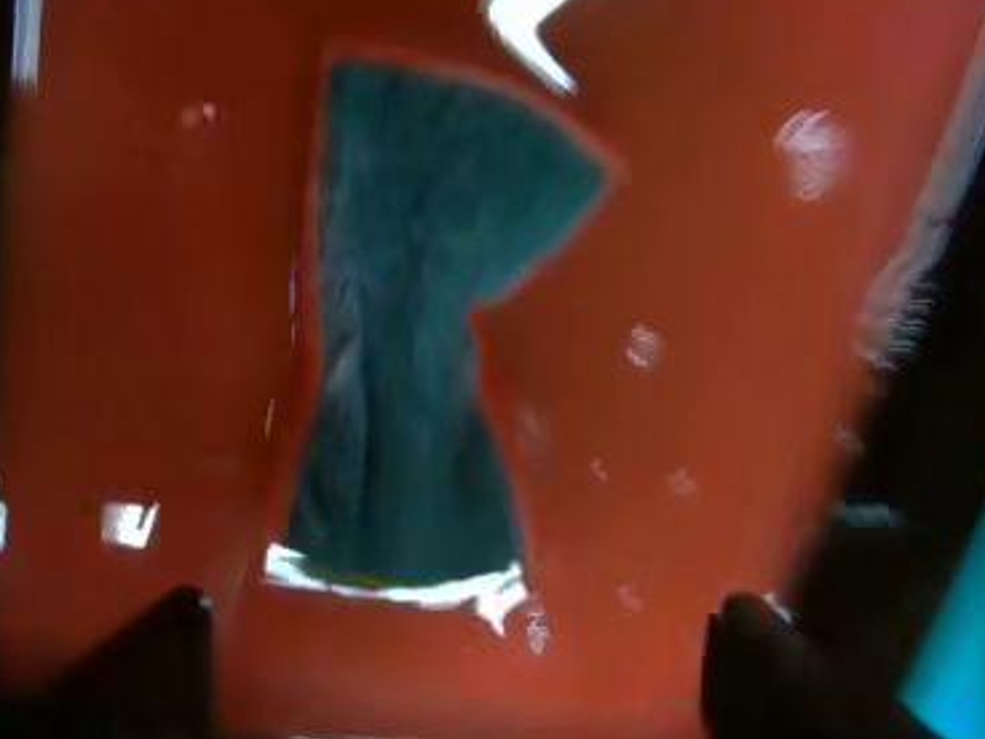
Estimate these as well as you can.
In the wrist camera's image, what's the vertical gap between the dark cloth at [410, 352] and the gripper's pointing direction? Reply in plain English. Viewed through the wrist-mounted camera, the dark cloth is displaced vertically from the gripper's boresight by 0.3 cm up.
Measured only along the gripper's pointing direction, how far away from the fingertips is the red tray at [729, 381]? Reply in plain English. Along where the gripper points, the separation between its tips and the red tray is 8.0 cm.
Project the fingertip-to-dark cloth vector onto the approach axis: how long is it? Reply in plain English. The dark cloth lies ahead of the gripper tips, along the gripper axis, by 6.0 cm.
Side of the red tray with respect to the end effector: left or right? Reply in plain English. To bring the tool in line with the red tray, nudge it right.
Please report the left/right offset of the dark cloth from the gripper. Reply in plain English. The lateral shift required before the jaws line up with the dark cloth is 0.8 cm left.
